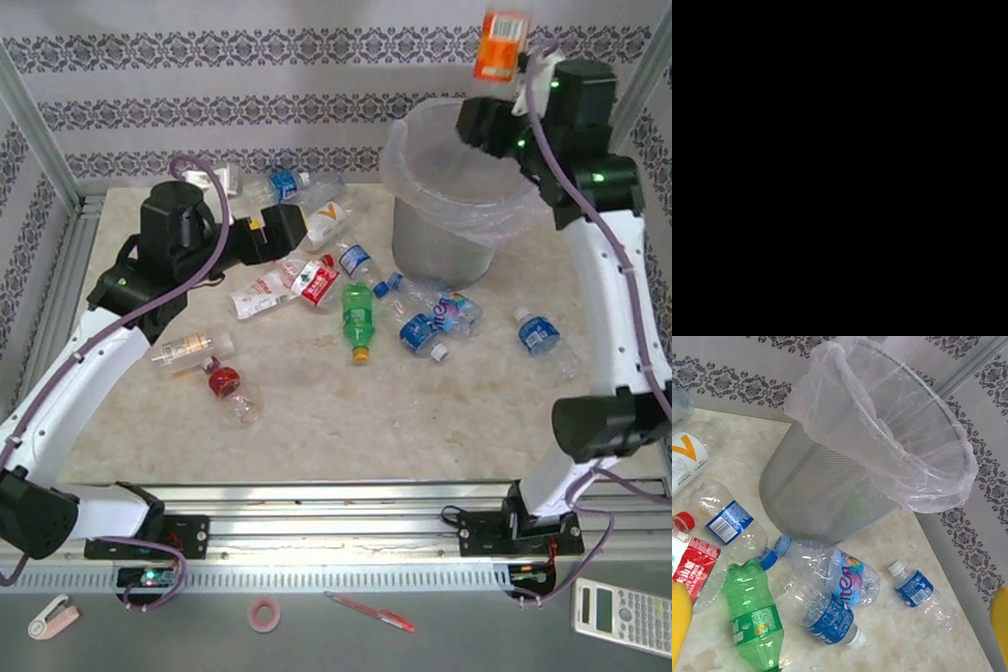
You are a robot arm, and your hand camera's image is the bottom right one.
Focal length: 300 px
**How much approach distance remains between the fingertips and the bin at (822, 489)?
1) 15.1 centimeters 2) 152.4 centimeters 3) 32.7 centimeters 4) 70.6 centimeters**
3

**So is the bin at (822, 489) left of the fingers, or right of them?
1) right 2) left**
2

